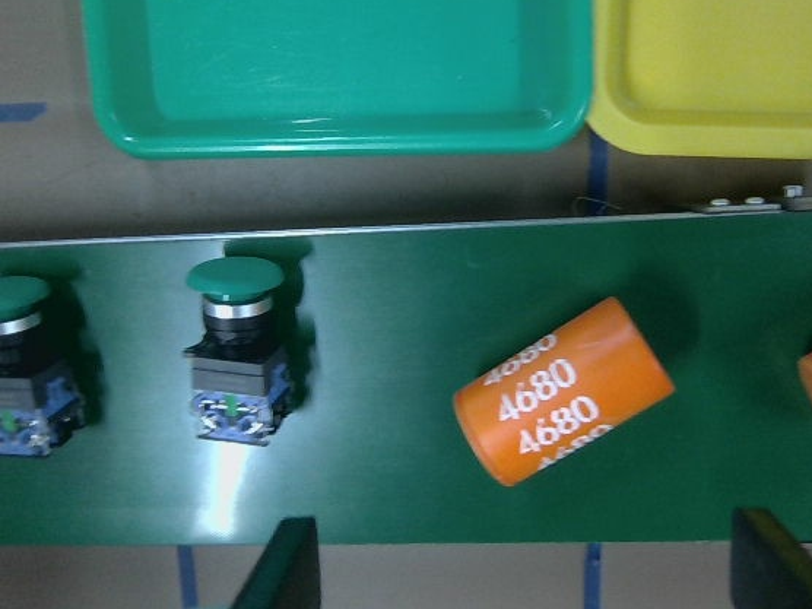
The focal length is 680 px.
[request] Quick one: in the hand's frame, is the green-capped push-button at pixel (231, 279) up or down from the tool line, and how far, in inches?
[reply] 1.9 up
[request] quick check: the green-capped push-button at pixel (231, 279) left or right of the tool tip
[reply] left
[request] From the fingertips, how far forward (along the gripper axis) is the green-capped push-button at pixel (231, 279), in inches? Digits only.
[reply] 5.3
